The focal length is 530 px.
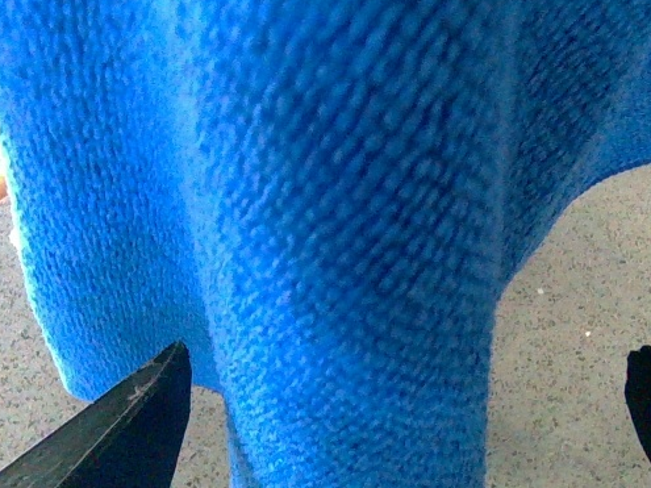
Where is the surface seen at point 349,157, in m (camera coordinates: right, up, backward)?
(0.003, 0.011, -0.064)

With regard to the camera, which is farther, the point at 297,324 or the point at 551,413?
the point at 551,413

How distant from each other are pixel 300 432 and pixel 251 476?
0.057 ft

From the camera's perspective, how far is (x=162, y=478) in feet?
0.29

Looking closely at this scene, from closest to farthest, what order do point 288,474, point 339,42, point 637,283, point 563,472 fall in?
point 339,42, point 288,474, point 563,472, point 637,283

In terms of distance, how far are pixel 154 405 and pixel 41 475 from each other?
0.063 ft

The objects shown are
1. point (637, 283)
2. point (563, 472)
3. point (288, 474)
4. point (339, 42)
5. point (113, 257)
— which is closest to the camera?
point (339, 42)

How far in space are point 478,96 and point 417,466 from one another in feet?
0.17

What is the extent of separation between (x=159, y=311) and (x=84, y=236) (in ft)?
0.07

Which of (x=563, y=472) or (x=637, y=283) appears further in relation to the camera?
(x=637, y=283)

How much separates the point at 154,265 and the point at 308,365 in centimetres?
4.6

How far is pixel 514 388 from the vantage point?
0.32 metres

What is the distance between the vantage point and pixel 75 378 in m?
0.12

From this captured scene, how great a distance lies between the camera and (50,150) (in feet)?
0.28

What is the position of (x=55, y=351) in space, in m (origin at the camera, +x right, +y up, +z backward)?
(-0.059, -0.024, -0.118)

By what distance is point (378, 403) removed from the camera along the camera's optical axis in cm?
7.2

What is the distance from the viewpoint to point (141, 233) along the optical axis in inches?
3.92

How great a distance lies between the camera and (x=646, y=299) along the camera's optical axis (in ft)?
1.09

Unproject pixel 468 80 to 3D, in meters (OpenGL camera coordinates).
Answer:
(0.018, 0.020, -0.063)

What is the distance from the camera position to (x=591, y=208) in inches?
14.99

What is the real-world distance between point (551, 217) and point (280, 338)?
0.06 metres

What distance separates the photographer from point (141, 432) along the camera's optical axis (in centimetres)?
8.3

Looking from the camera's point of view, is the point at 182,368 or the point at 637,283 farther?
the point at 637,283
